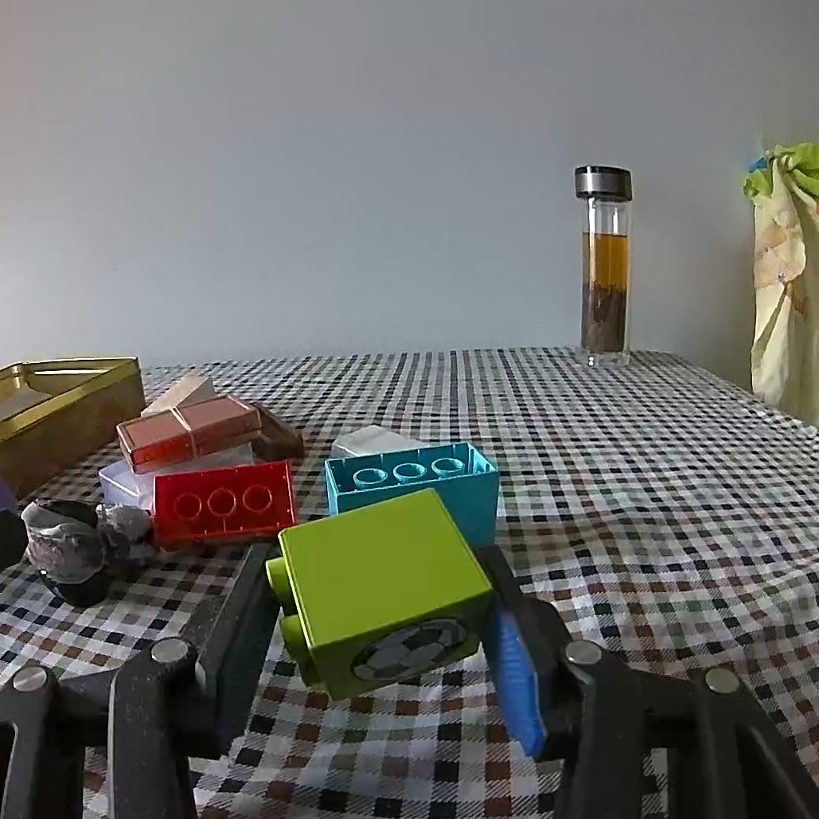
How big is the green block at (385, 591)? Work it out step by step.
Physical size ≈ 4.2 cm
Opposite edges: (280, 625), (478, 563)
Apparent size = √((478 - 280)² + (625 - 563)²) = 207 px
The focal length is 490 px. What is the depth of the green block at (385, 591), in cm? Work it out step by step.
Depth = focal length · physical size / apparent size = 490 · 4.2 / 207 = 9.9 cm
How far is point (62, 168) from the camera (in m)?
0.464
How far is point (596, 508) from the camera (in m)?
0.204
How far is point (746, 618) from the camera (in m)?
0.121
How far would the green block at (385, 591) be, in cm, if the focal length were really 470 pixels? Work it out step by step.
Depth = focal length · physical size / apparent size = 470 · 4.2 / 207 = 9.5 cm
